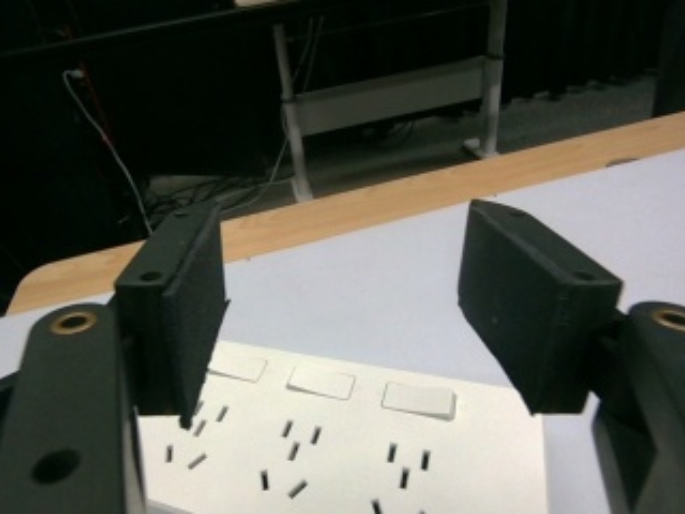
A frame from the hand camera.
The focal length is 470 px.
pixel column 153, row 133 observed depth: 1.938 metres
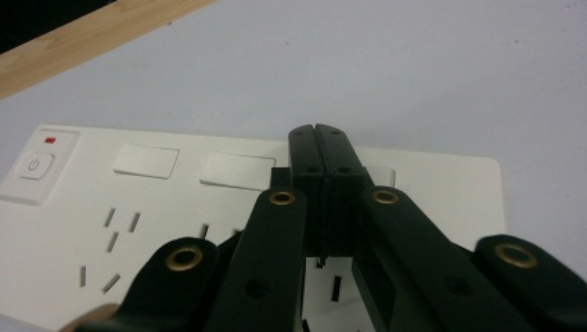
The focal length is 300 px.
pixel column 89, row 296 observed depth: 0.111 metres
